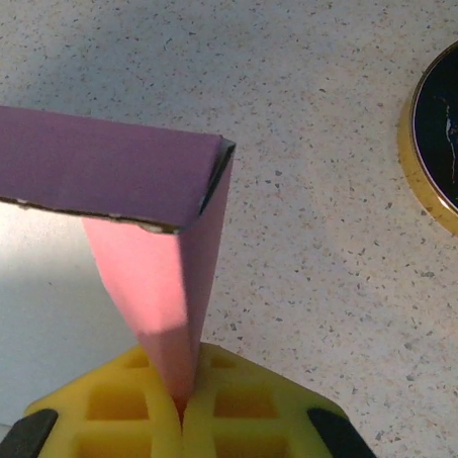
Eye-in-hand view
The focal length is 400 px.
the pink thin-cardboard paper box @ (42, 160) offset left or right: Left 20 millimeters
